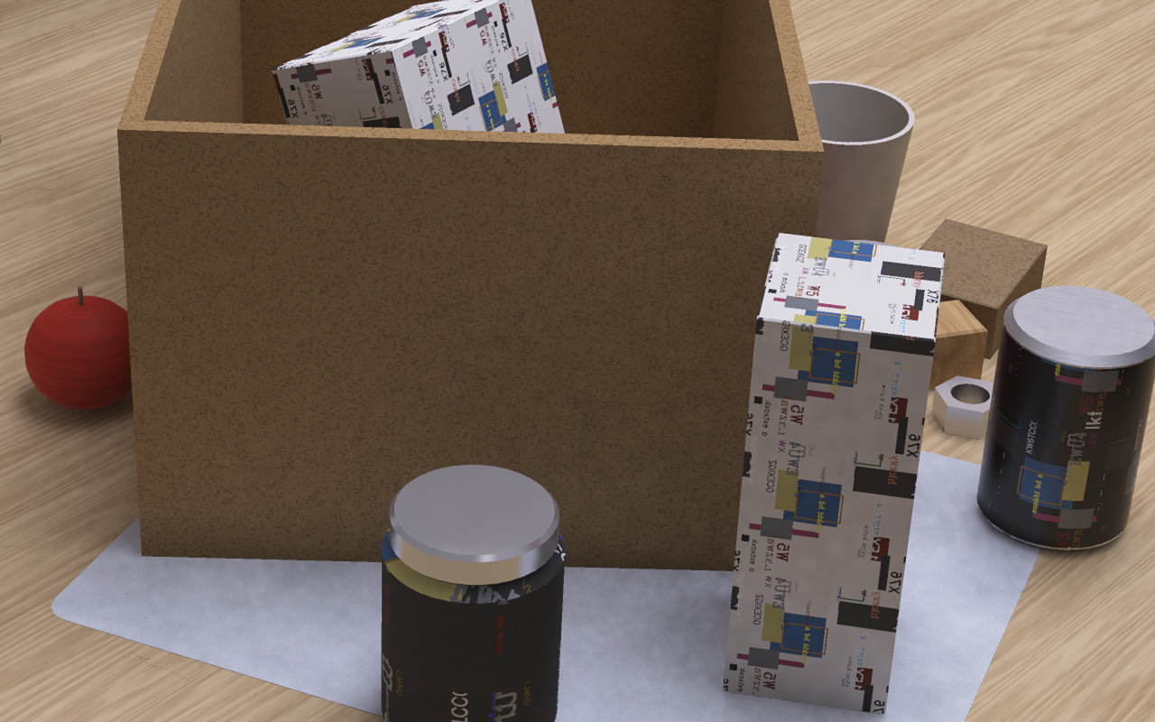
Input: Could you estimate how far the nut at column 963, row 407 is from the camera?
Output: about 127.5 centimeters
Input: How far into the scene is the can at column 1067, row 418, counting from the camera?
Output: about 115.4 centimeters
Input: depth check: the box at column 830, row 469 beyond the point at column 115, row 291? Return a boolean.
Output: false
Input: Camera distance of the jar at column 472, row 598?
Output: about 99.3 centimeters
Input: If you stretched a string from the jar at column 472, row 598 straight to the box at column 830, row 469, how long would it be?
Output: about 15.8 centimeters
Input: Can you tell how far the point at column 690, row 130 is from the camera?
Output: about 148.3 centimeters
